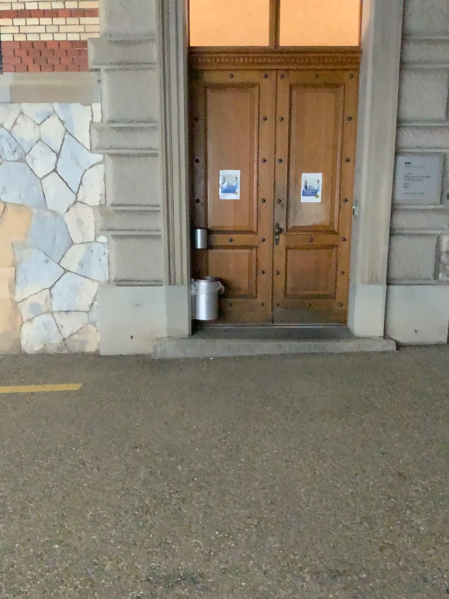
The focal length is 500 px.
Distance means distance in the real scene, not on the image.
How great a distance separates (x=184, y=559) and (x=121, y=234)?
3.40 meters

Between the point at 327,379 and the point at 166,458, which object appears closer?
the point at 166,458

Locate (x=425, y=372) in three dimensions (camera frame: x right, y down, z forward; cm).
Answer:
(176, 69, 431)

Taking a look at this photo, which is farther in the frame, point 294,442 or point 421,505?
point 294,442

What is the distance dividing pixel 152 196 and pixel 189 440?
250 cm

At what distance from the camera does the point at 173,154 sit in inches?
187

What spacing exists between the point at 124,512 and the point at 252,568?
76cm

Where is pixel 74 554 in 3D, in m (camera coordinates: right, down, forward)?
(-0.68, 1.20, 2.27)

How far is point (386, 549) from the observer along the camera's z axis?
2.24 m

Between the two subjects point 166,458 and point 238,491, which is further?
point 166,458

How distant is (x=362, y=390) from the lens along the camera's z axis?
3992 millimetres

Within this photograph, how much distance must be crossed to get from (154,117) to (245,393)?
2.77 meters

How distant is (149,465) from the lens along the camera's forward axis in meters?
3.00

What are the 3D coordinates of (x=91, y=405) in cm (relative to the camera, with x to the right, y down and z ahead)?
(-104, 88, 389)

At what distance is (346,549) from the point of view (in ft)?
7.38

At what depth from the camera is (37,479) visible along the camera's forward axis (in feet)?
9.50

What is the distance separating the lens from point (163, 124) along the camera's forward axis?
4.72 metres

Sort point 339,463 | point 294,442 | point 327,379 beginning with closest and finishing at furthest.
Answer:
point 339,463 → point 294,442 → point 327,379

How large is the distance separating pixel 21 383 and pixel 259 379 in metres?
2.09

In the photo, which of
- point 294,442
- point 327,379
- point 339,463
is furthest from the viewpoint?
point 327,379

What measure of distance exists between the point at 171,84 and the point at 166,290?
1952mm

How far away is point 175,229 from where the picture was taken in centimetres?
489

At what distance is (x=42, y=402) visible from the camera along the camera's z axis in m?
3.98
